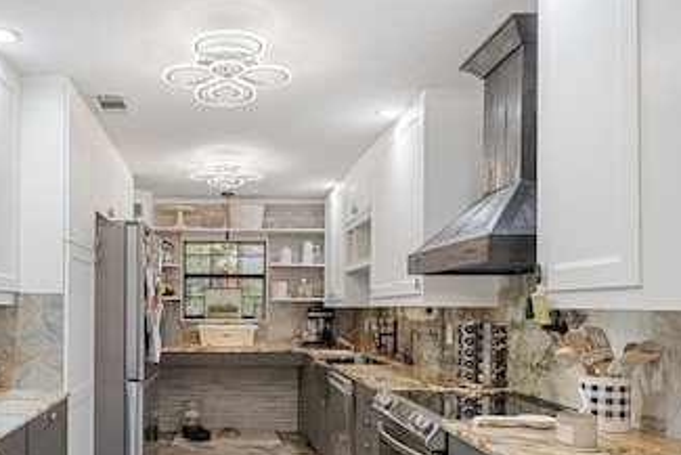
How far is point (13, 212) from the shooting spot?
2.72m

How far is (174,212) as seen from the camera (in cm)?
617

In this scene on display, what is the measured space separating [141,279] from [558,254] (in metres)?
2.28

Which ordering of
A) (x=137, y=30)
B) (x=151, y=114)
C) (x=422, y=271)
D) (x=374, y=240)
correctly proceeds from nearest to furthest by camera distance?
(x=137, y=30) → (x=422, y=271) → (x=151, y=114) → (x=374, y=240)

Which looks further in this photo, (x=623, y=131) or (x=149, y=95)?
(x=149, y=95)

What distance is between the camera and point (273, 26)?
262 centimetres

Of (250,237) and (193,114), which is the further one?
(250,237)

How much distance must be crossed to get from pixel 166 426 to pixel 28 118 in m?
3.94

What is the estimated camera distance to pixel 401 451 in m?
2.50

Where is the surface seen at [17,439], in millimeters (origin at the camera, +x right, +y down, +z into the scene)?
(-1186, 775, 1968)

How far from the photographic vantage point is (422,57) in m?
3.05

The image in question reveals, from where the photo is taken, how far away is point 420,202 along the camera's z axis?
3.42 metres

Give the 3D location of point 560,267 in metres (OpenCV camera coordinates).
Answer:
(0.71, 0.15, 2.18)

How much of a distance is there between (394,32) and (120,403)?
7.94 feet

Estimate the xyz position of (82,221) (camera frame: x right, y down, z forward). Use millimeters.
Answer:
(-1417, -40, 3136)

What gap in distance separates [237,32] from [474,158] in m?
1.53

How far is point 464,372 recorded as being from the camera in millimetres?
3482

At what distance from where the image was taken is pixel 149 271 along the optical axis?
146 inches

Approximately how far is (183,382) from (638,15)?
5.16 meters

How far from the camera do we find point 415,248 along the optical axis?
3486mm

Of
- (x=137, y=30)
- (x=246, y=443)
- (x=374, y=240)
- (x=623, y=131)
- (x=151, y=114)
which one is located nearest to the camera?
(x=623, y=131)

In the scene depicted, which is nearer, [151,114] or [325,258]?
[151,114]

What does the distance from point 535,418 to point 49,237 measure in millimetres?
2292
